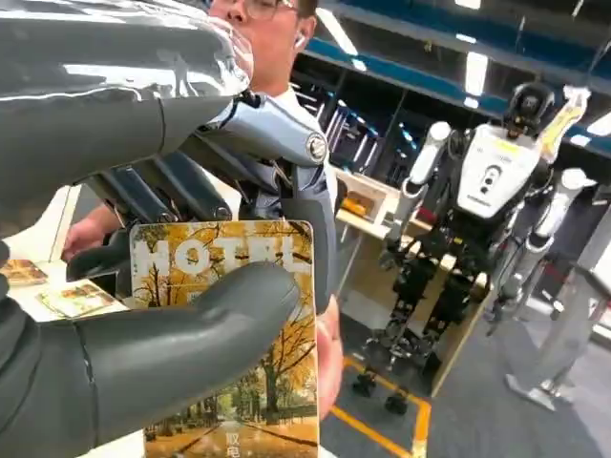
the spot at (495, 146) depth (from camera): 1751 millimeters
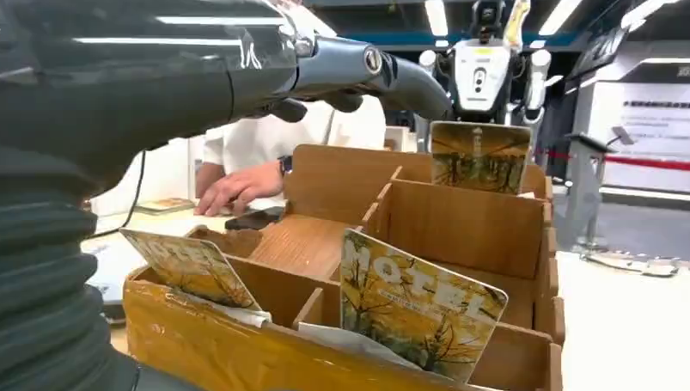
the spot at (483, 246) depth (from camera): 240 millimeters
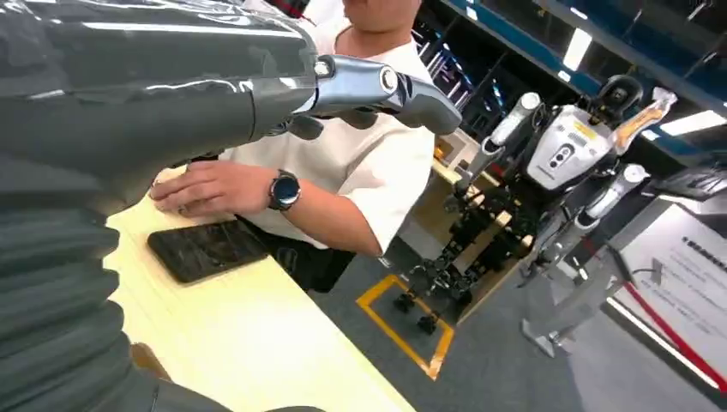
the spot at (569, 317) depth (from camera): 3043 millimeters
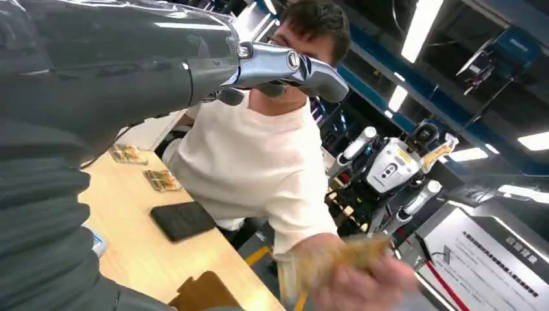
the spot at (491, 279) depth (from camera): 5669 millimeters
